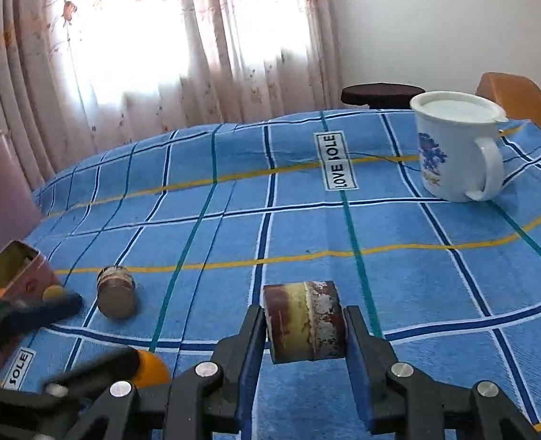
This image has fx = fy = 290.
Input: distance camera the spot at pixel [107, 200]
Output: The spot at pixel [107, 200] sits about 411 millimetres away.
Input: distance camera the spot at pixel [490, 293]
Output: The spot at pixel [490, 293] sits about 152 millimetres away.
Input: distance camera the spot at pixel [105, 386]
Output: The spot at pixel [105, 386] sits about 93 millimetres away.
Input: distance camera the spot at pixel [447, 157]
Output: The spot at pixel [447, 157] sits about 230 millimetres away.
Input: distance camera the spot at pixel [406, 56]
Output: The spot at pixel [406, 56] sits about 1853 millimetres away.
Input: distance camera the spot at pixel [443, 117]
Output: The spot at pixel [443, 117] sits about 214 millimetres away.
